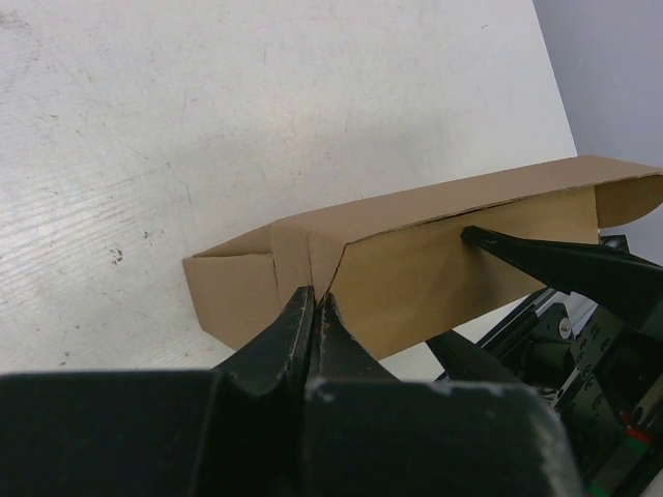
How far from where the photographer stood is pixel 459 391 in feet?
0.106

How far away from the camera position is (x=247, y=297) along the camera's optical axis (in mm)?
223

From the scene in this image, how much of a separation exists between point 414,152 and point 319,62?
14.0cm

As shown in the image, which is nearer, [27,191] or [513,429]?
[513,429]

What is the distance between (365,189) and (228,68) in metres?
0.169

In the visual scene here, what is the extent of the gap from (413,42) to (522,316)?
0.368 metres

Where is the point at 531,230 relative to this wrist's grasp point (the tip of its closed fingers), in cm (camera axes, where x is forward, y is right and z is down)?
(8.8, 12.4, -3.0)

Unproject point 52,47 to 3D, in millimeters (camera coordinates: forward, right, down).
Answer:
(283, -195, -145)

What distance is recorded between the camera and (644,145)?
0.604 metres

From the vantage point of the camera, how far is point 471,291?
0.221 metres

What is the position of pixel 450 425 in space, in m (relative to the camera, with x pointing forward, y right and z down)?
(0.031, 0.009, 0.013)

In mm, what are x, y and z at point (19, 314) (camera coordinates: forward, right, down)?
(270, -208, 41)

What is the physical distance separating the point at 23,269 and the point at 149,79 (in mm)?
167

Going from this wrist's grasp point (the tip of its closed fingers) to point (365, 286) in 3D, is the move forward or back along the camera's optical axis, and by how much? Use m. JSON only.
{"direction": "forward", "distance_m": 0.038}

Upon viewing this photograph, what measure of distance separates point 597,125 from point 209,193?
0.626 meters

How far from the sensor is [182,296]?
0.323 metres

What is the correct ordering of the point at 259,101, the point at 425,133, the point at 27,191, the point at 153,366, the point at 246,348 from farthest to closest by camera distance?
the point at 425,133
the point at 259,101
the point at 153,366
the point at 27,191
the point at 246,348

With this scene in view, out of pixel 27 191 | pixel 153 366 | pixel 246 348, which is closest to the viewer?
pixel 246 348

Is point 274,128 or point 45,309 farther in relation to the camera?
point 274,128

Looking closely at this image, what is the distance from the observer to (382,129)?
430 millimetres

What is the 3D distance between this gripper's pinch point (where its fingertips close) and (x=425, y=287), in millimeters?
76

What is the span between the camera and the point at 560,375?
1.565ft

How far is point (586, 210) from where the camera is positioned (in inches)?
10.26

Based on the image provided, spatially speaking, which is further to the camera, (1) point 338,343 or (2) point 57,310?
(2) point 57,310

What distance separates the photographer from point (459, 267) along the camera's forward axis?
8.45 inches

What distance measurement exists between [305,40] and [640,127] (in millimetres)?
532

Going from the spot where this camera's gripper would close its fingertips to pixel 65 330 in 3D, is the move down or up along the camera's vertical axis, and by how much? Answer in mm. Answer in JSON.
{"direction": "down", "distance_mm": 37}
